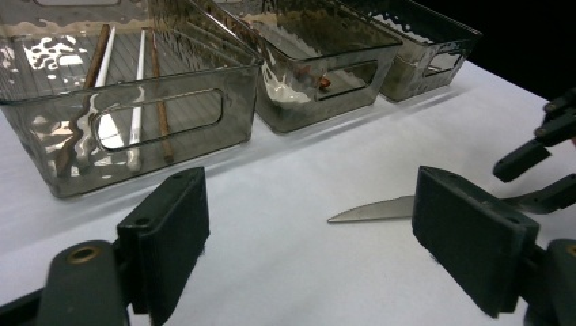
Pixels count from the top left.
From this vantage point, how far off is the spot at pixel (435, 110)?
It's about 14.9 inches away.
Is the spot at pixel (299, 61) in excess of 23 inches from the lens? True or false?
false
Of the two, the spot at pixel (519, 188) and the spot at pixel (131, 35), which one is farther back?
the spot at pixel (131, 35)
